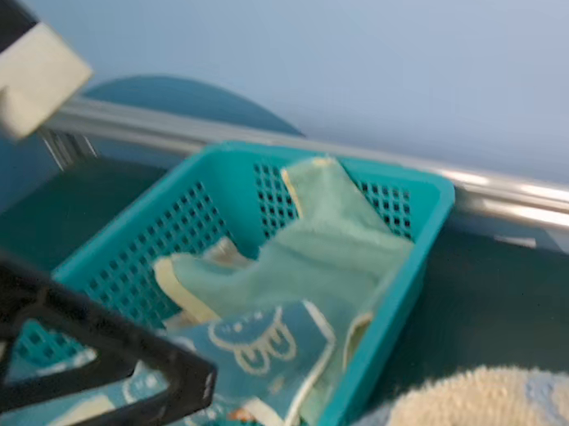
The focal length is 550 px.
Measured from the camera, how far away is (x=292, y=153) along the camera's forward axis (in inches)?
22.22

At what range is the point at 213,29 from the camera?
0.63 meters

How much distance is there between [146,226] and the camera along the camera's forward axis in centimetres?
54.7

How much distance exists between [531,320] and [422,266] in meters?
0.13

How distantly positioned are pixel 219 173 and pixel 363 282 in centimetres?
19.1

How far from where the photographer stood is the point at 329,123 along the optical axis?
1.997ft

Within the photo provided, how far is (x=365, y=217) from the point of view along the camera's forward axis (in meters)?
0.51

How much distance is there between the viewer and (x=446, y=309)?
1.642ft

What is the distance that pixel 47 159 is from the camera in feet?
2.78

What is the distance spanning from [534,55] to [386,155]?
18.6 cm

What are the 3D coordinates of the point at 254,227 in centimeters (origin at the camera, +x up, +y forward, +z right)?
(-1.4, 60.7, -2.4)

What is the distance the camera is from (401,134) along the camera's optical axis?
22.09 inches

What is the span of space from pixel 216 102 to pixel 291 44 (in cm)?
13.8

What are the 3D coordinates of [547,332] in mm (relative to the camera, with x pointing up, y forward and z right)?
(-99, 445, 228)

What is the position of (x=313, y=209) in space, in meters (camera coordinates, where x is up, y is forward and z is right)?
(0.003, 0.533, 0.031)

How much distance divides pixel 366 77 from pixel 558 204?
0.720ft

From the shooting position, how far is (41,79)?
21.9 centimetres

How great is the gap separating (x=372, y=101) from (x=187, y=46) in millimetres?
211
